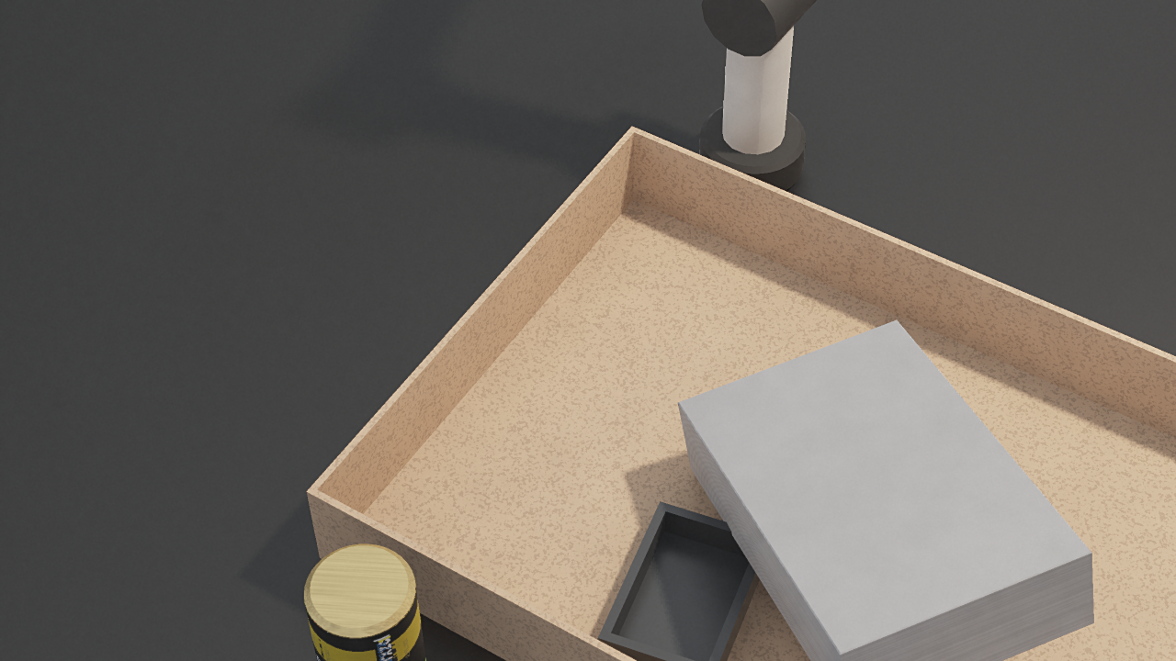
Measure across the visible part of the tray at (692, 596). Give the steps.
Physical span ≈ 8.1 cm
Opposite edges: (629, 568), (742, 619)
Span in the image = √((742 - 629)² + (619 - 568)²) = 124 px
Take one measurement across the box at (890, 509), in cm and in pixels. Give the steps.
Physical span ≈ 17.2 cm
Opposite edges: (765, 588), (999, 442)
Span in the image = √((999 - 765)² + (588 - 442)²) = 276 px
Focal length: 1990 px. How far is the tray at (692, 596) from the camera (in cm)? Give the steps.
Depth = focal length · physical span / span in the image = 1990 · 8.1 / 124 = 130.0 cm
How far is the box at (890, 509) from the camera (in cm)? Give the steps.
Depth = focal length · physical span / span in the image = 1990 · 17.2 / 276 = 124.0 cm
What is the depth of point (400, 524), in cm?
135.0
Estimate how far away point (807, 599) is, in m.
1.174
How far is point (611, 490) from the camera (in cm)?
136.7
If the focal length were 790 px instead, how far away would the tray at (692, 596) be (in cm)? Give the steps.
Depth = focal length · physical span / span in the image = 790 · 8.1 / 124 = 51.6 cm
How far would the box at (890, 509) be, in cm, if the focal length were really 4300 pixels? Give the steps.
Depth = focal length · physical span / span in the image = 4300 · 17.2 / 276 = 268.0 cm
